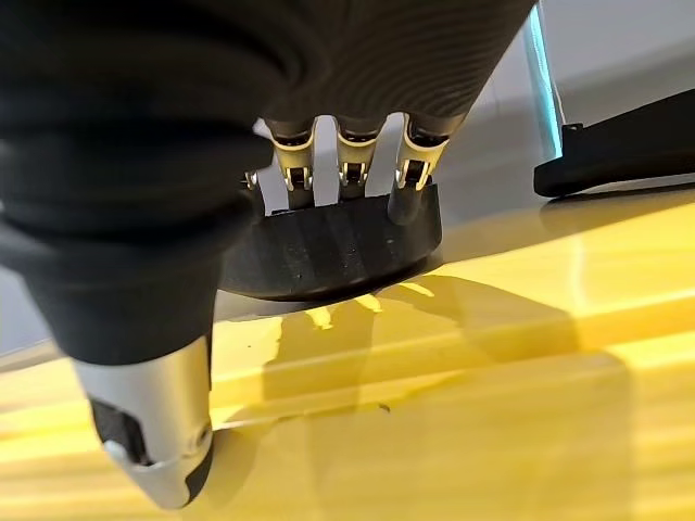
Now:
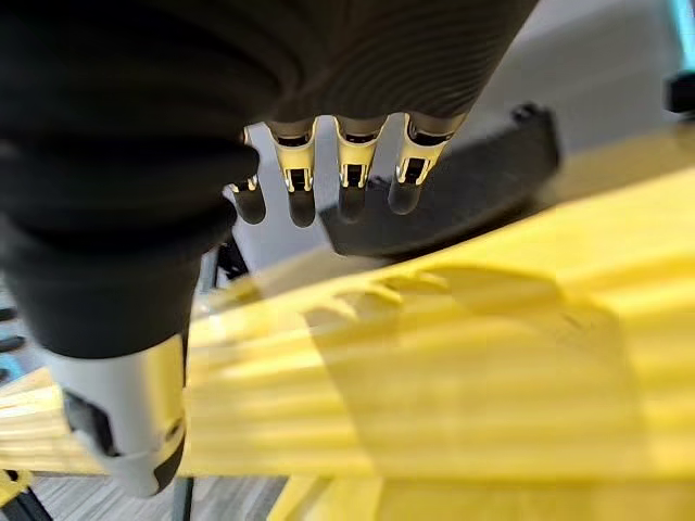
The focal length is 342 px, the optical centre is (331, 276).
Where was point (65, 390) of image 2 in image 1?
on the gripper
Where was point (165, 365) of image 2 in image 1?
on the gripper
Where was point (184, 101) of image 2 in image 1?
on the gripper
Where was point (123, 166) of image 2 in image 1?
on the gripper
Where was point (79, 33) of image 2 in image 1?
on the gripper
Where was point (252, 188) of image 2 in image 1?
on the gripper
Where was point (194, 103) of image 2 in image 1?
on the gripper
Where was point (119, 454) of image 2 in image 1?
on the gripper
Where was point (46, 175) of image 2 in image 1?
on the gripper
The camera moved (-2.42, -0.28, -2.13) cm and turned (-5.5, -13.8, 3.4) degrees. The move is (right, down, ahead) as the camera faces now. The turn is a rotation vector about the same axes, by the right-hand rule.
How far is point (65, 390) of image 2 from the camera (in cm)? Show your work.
Same point in image 1: it moves with the camera, so can't triangulate
Estimated depth ≈ 7.1 cm
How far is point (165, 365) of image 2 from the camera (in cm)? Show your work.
Same point in image 1: it moves with the camera, so can't triangulate
Estimated depth ≈ 7.2 cm
